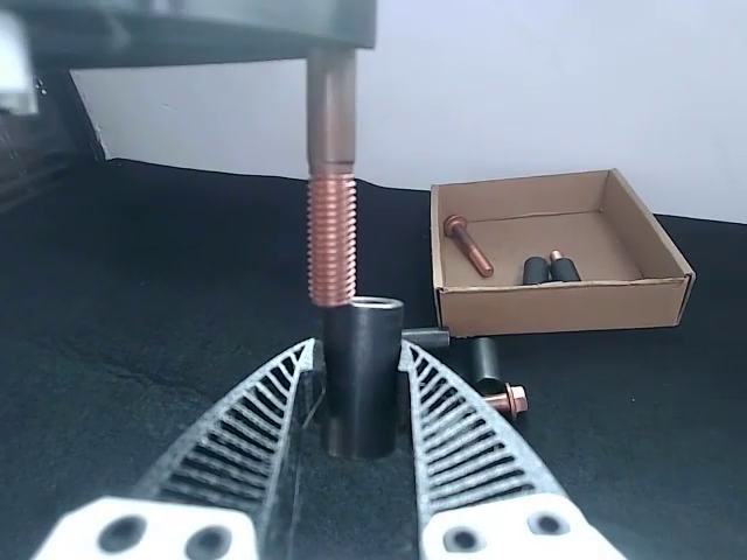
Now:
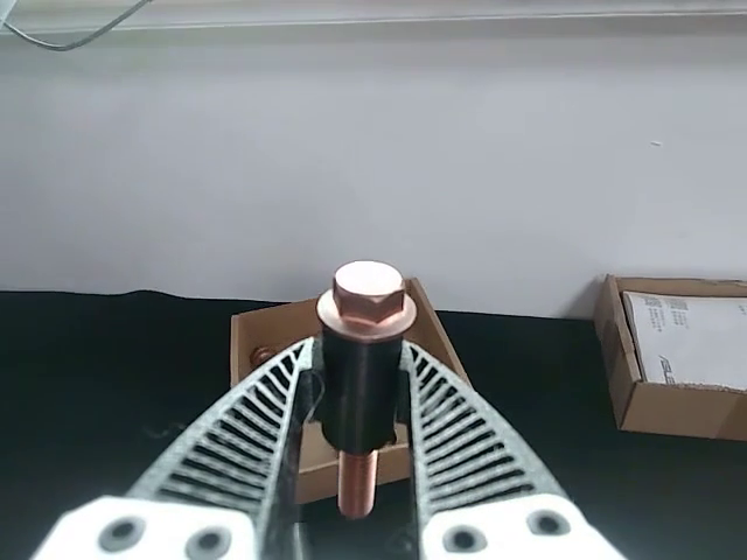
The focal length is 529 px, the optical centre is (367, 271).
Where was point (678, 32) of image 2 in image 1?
out of view
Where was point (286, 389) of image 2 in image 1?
on the gripper
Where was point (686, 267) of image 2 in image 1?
out of view
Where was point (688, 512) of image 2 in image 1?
out of view
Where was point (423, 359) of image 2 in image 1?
on the gripper
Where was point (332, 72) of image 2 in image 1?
out of view
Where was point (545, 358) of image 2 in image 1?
out of view
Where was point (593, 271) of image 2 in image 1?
out of view
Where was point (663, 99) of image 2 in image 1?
out of view
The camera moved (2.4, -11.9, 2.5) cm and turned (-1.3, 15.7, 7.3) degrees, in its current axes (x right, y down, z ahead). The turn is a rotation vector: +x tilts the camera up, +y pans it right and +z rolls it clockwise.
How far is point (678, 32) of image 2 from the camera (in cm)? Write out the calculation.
In image 1: out of view, so can't triangulate
Depth ≈ 32.8 cm
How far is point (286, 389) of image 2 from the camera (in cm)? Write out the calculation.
In image 1: it moves with the camera, so can't triangulate
Depth ≈ 11.3 cm
